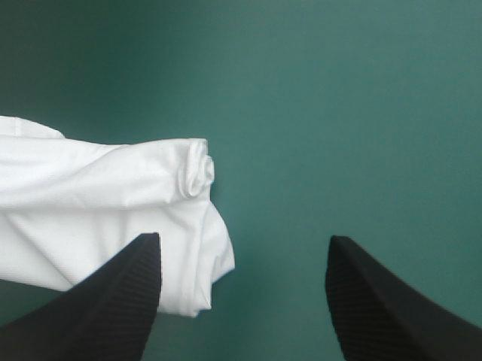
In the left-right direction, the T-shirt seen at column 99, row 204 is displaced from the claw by 12.2 cm left.
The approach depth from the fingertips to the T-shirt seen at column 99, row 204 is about 18.2 cm.
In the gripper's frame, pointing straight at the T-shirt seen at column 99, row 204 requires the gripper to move down.
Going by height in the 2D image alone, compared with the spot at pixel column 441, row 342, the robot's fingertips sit higher.
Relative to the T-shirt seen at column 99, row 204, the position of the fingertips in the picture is lower.
